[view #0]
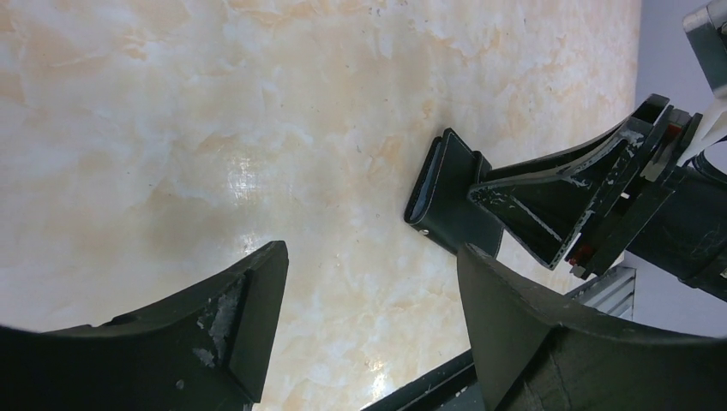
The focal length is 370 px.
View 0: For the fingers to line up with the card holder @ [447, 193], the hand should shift 56 millimeters to the right.
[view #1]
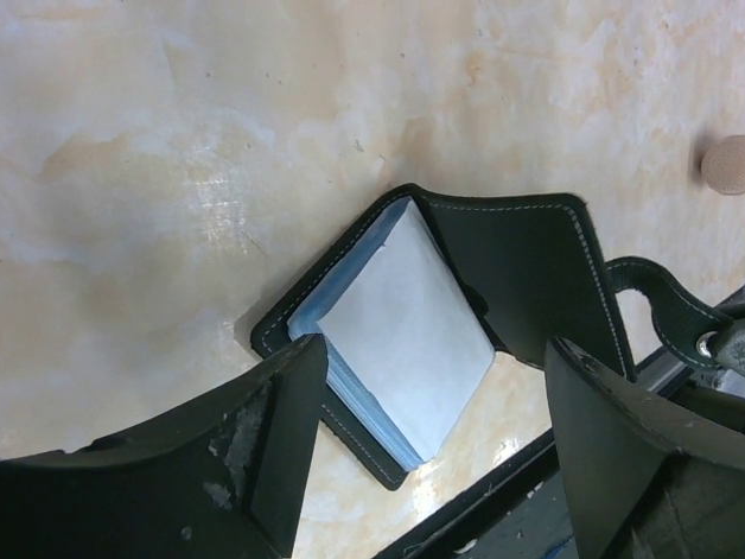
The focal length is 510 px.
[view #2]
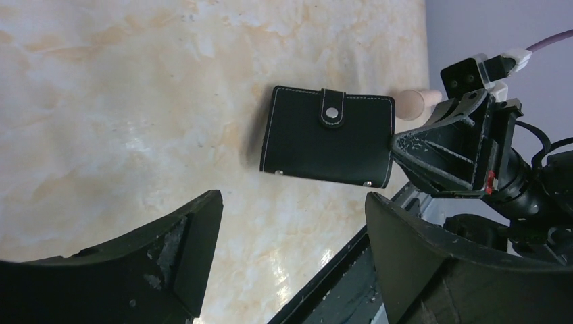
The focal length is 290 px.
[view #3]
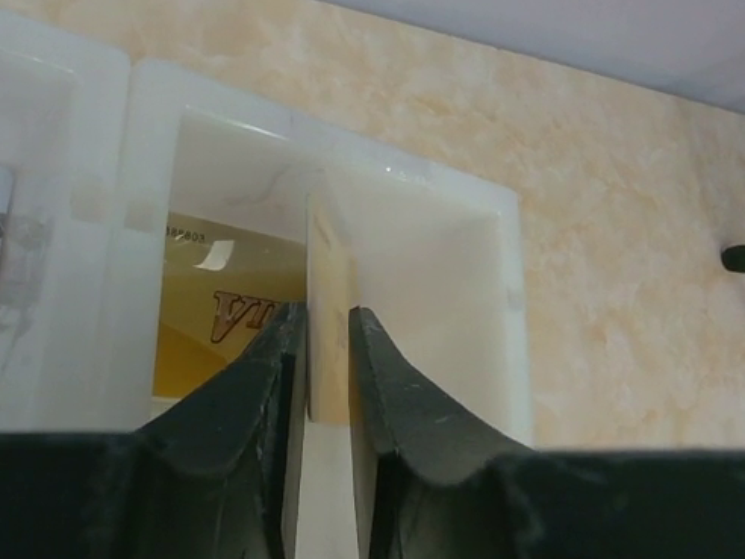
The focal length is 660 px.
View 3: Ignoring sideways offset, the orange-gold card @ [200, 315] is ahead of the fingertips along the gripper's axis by 26 millimeters.
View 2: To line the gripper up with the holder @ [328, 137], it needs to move 30 millimeters to the right.
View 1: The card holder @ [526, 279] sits 57 millimeters from the gripper's fingertips.
